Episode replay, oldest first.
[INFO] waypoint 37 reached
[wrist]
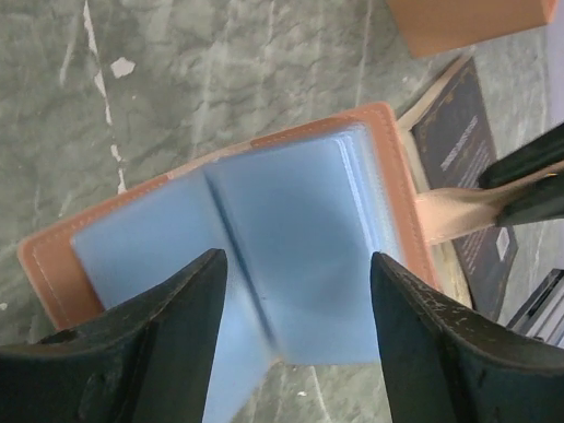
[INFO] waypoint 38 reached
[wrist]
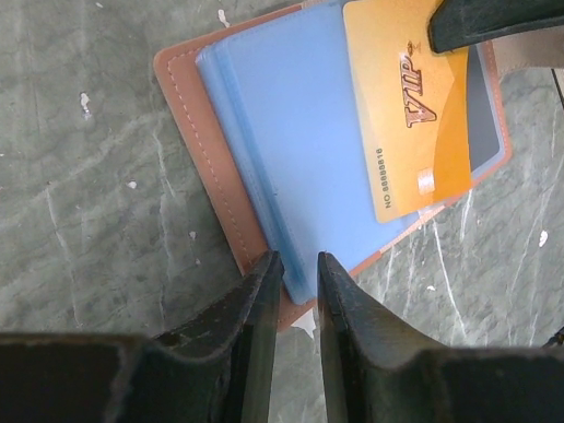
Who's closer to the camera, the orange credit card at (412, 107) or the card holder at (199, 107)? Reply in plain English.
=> Looking at the orange credit card at (412, 107) and the card holder at (199, 107), the camera sits closer to the card holder.
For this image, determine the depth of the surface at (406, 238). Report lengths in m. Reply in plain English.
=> In camera coordinates, the surface at (406, 238) has a depth of 0.193 metres.
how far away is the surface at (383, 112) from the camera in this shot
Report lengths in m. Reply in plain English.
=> Measured from the camera, the surface at (383, 112) is 0.162 metres away.
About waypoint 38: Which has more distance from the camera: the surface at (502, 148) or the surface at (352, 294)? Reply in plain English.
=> Given the surface at (352, 294) and the surface at (502, 148), the farther one from the lens is the surface at (502, 148).
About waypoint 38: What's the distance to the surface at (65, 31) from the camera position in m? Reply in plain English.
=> The surface at (65, 31) appears at a camera distance of 0.117 metres.
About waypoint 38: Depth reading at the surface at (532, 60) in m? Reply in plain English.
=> The surface at (532, 60) sits 0.194 metres from the camera.
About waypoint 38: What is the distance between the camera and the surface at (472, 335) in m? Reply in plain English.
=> From where the picture was taken, the surface at (472, 335) is about 0.229 metres away.
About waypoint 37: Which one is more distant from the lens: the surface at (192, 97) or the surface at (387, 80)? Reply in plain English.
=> Between the surface at (192, 97) and the surface at (387, 80), the one lying at greater depth is the surface at (387, 80).
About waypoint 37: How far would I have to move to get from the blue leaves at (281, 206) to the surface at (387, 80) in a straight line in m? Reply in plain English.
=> In the real scene, the blue leaves at (281, 206) and the surface at (387, 80) are separated by 0.164 metres, point to point.
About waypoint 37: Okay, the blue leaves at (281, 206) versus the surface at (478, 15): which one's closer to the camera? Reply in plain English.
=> Between the blue leaves at (281, 206) and the surface at (478, 15), the one closer to the camera is the blue leaves at (281, 206).
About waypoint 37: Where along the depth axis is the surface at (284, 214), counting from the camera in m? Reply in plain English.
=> The surface at (284, 214) has a depth from the camera of 0.157 metres.
